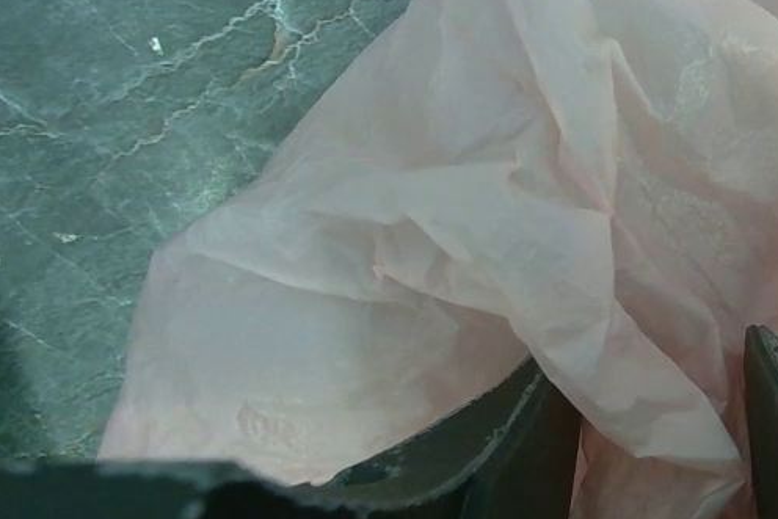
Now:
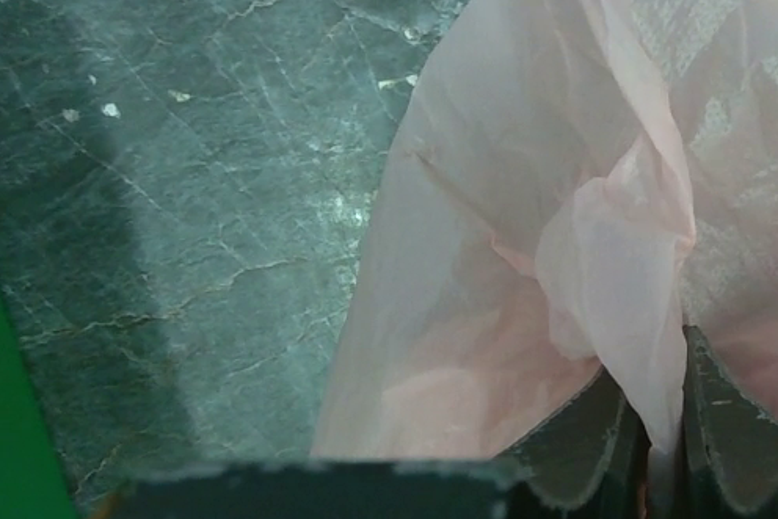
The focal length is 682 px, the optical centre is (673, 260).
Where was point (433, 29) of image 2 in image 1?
hidden
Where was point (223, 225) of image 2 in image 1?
[121, 356]
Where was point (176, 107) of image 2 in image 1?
[62, 248]
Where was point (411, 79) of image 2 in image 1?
hidden
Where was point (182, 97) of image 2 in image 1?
[68, 238]
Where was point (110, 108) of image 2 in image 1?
out of view
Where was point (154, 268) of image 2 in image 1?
[48, 407]
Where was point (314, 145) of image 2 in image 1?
hidden
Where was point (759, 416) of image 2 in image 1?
on the gripper
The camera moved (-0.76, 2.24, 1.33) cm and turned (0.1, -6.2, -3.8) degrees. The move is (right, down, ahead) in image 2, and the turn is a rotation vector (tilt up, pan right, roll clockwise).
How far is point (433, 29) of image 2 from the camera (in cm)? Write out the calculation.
Same point in image 1: hidden, so can't triangulate
Depth by eye ~ 15.2 cm
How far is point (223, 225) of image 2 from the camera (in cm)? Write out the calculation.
Same point in image 1: (121, 356)
Lens distortion: too large to triangulate
Depth by eye ~ 15.1 cm
